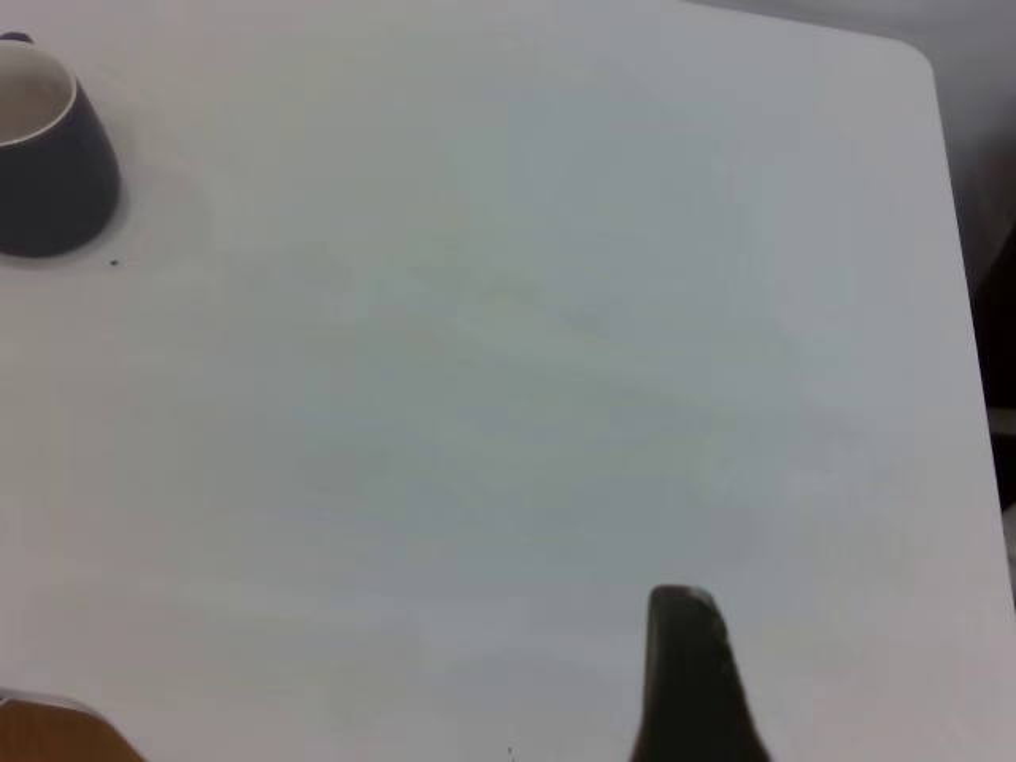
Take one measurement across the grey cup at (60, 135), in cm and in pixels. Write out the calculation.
Physical size: about 10.4 cm
Edge pixels: (60, 62), (60, 254)
Apparent size = 254 - 62 = 192 px
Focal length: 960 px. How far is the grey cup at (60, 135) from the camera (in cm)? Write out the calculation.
Depth = focal length * physical size / apparent size = 960 * 10.4 / 192 = 52.0 cm
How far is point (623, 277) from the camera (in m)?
0.58
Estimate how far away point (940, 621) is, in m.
0.49
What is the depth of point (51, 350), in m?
0.52
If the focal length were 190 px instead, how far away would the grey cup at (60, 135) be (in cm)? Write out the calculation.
Depth = focal length * physical size / apparent size = 190 * 10.4 / 192 = 10.3 cm
